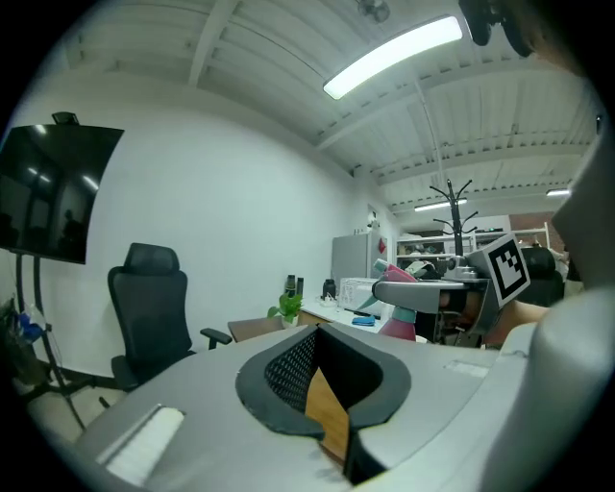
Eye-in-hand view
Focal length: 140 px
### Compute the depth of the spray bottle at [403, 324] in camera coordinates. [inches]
5.8 inches

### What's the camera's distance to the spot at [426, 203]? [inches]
113.6 inches

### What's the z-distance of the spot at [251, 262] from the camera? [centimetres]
116.0 centimetres

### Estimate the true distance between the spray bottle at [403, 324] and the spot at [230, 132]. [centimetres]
166.3 centimetres

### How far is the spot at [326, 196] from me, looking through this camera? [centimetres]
181.4 centimetres

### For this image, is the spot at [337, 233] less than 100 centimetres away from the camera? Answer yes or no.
No

